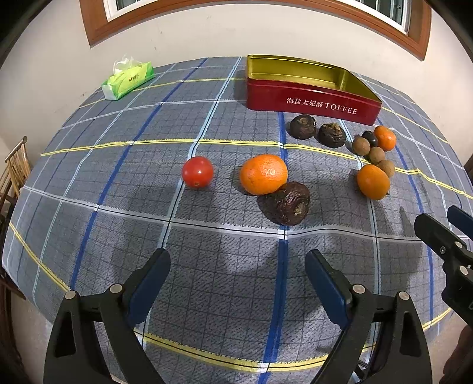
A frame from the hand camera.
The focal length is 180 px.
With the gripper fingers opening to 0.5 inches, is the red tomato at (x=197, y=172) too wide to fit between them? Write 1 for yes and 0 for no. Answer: 1
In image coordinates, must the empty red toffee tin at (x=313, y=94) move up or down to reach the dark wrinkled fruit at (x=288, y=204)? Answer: down
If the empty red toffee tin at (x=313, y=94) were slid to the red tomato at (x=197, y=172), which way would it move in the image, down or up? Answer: down
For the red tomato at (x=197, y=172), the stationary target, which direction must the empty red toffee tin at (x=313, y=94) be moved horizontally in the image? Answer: left
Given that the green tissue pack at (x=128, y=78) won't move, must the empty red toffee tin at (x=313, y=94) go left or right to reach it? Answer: left
